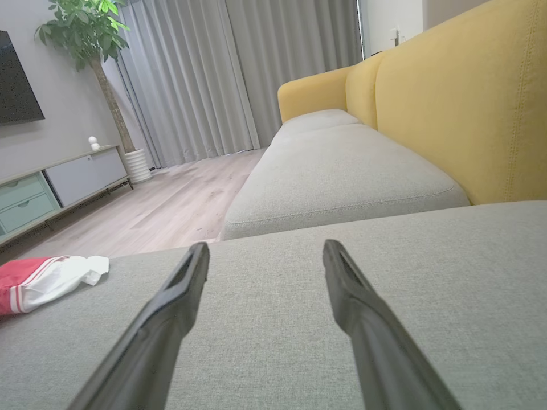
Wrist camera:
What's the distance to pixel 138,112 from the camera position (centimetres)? About 389.0 centimetres
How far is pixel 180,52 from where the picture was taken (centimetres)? About 357.3 centimetres
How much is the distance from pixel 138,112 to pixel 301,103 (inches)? About 95.4 inches
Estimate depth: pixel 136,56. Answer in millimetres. About 3648 millimetres
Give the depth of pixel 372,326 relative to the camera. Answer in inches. About 2.7 inches
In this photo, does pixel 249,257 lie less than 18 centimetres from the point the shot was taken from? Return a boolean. False
